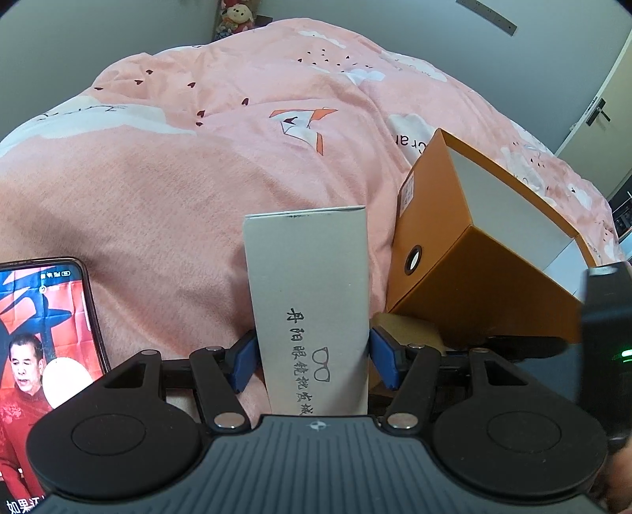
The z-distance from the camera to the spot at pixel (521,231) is 38.7 centimeters.
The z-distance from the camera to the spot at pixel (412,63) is 88.0 centimeters.
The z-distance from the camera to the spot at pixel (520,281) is 19.2 centimeters.
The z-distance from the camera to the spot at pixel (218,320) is 13.7 centimeters.
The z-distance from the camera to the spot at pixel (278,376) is 13.2 centimeters.
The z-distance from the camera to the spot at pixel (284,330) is 13.0 centimeters.
